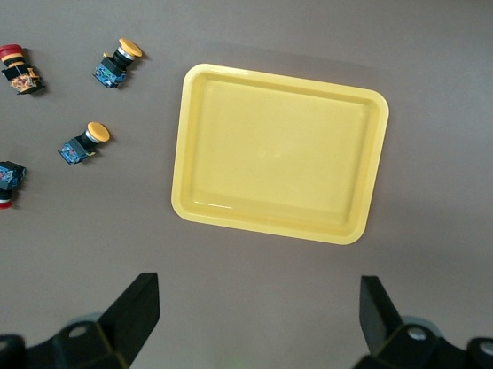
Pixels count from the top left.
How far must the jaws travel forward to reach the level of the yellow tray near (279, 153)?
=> Approximately 43.5 centimetres.
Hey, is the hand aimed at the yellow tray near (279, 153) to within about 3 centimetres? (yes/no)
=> yes
